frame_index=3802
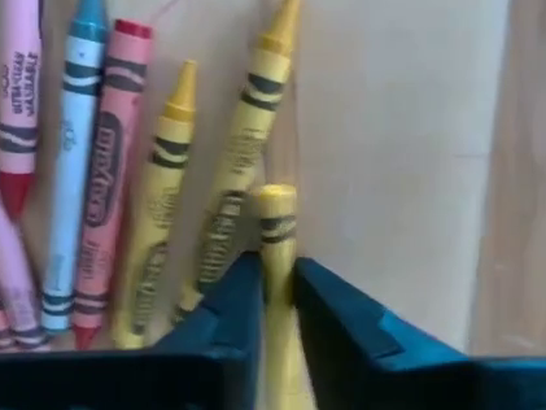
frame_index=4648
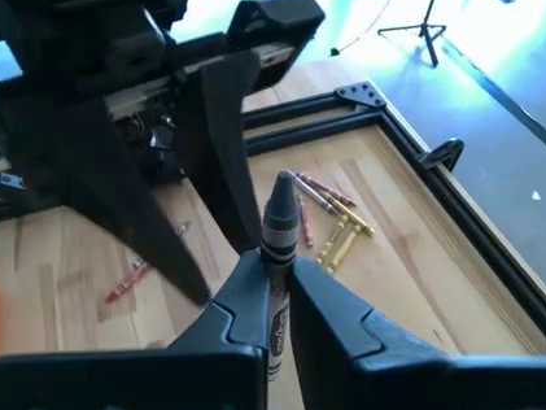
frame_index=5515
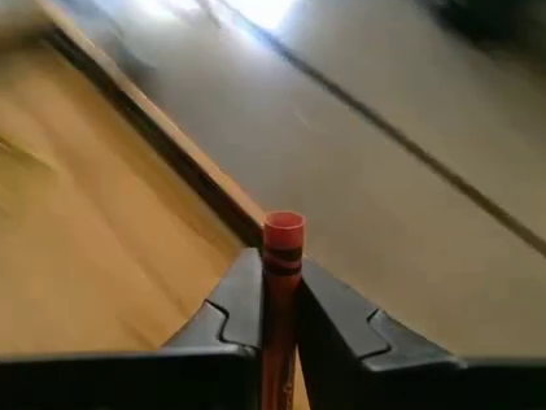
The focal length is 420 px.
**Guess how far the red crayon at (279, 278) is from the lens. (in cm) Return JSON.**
{"estimate_cm": 9.2}

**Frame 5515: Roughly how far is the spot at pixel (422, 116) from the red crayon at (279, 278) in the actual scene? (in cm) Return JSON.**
{"estimate_cm": 213.0}

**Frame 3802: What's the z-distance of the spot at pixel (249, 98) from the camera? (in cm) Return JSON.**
{"estimate_cm": 8.2}

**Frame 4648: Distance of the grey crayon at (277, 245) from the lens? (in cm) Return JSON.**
{"estimate_cm": 9.4}

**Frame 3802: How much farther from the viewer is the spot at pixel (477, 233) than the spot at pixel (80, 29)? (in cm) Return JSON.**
{"estimate_cm": 2.0}

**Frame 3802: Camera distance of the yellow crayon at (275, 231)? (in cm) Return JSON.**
{"estimate_cm": 9.0}

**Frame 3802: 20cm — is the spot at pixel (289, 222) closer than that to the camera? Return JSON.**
{"estimate": true}

